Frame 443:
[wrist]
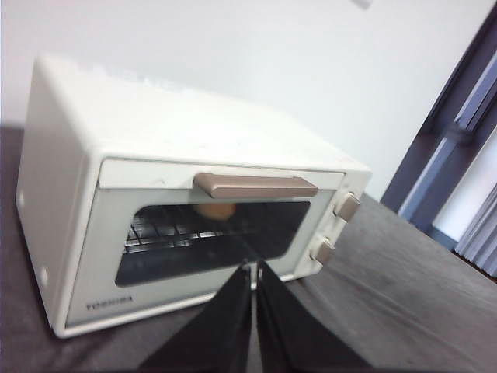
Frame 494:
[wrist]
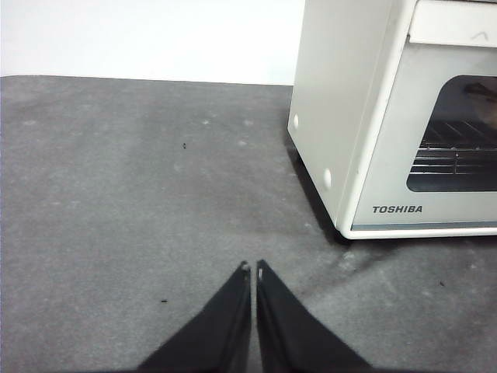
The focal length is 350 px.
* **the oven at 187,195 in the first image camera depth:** 29.8 cm
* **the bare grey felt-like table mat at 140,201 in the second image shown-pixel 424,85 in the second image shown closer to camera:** pixel 424,85 in the second image shown
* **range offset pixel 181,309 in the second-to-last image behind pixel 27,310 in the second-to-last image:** 7.5 cm
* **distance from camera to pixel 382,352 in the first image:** 47.8 cm
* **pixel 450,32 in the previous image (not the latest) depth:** 136.4 cm
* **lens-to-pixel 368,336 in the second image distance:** 24.0 cm
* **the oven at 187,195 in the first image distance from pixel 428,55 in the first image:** 138.6 cm
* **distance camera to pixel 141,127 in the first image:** 29.0 cm
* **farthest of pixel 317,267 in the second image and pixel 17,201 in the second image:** pixel 17,201 in the second image
